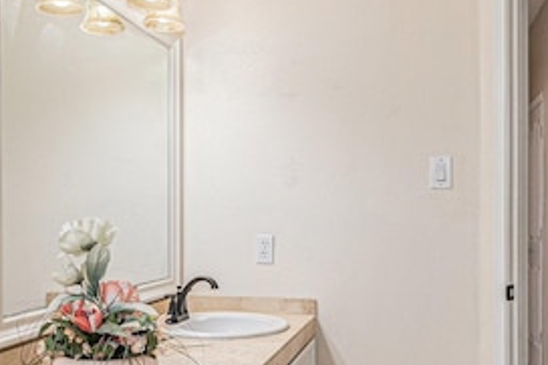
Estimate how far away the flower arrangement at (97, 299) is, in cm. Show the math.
Edges: (100, 219), (100, 361)
Physical span ≈ 31.5 cm
Span in pixels = 361 − 219 = 142 px
Focal length ≈ 650 px
Depth = focal length × physical span ÷ span in pixels = 650 × 31.5 ÷ 142 = 144.2 cm
